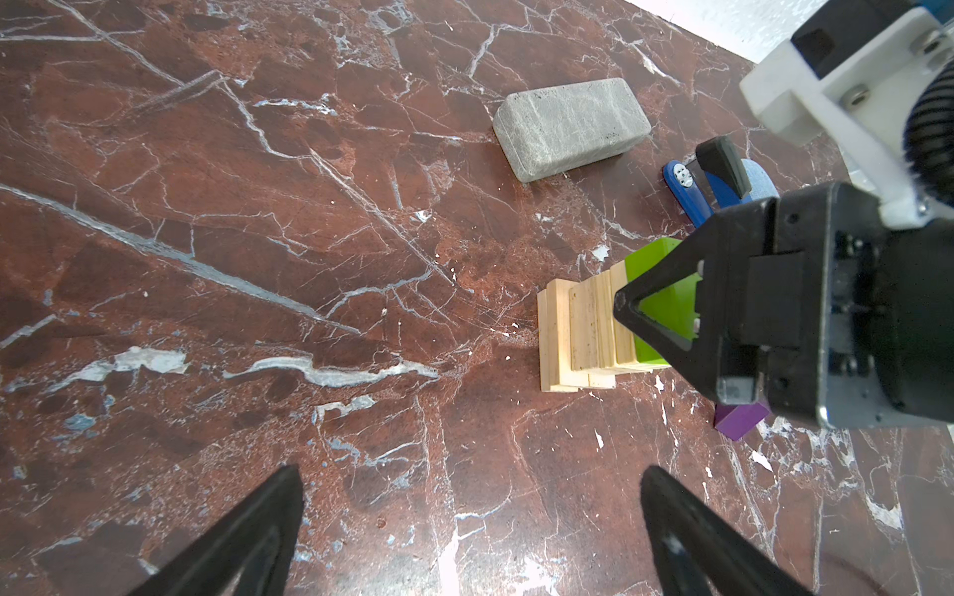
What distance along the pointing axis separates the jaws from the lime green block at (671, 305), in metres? ~0.092 m.
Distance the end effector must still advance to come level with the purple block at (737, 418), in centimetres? ~16.3 cm.
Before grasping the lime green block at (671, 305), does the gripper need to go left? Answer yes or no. No.
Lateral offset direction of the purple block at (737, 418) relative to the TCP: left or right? Right.
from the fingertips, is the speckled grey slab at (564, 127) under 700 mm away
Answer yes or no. Yes.
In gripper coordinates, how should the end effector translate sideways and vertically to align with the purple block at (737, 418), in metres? Right by 0.243 m; down by 0.143 m.
